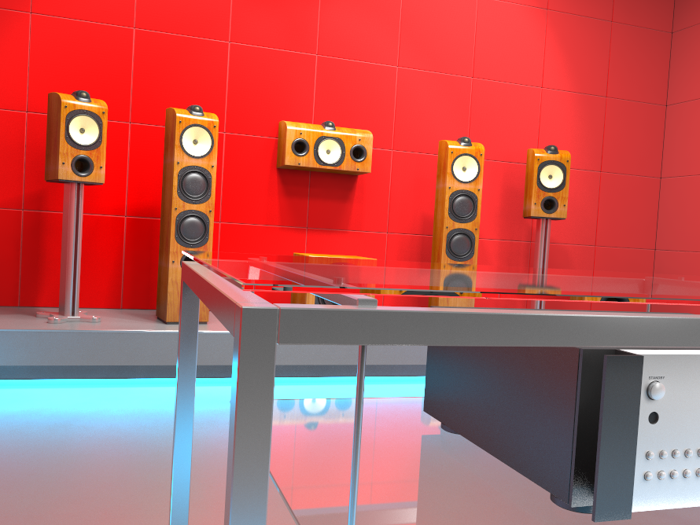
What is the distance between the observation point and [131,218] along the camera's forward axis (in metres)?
3.78

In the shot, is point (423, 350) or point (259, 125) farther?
point (259, 125)

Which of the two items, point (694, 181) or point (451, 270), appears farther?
point (694, 181)

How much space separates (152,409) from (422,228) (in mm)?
2126

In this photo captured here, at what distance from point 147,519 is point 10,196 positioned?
245cm

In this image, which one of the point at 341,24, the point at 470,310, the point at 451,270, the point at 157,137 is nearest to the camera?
the point at 470,310

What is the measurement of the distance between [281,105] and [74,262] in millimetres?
1451

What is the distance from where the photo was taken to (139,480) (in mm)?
1974

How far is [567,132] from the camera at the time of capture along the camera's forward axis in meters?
4.56

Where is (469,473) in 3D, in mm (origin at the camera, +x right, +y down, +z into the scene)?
(128, 225, 738)

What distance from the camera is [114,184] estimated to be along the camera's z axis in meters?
3.75

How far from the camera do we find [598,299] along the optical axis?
0.53 metres

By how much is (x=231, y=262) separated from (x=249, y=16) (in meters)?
3.51

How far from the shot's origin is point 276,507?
1.83m

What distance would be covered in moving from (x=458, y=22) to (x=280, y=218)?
5.40 feet

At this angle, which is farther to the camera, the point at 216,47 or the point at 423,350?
the point at 216,47

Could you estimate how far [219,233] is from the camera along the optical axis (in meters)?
3.93

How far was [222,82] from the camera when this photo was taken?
153 inches

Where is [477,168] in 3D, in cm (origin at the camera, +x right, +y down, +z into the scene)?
(70, -51, 378)

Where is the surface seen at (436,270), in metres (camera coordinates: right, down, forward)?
(0.10, 0.01, 0.81)

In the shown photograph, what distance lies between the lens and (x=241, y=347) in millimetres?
454

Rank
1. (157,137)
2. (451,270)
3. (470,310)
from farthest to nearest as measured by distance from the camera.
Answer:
1. (157,137)
2. (451,270)
3. (470,310)

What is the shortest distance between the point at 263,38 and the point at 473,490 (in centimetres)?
362
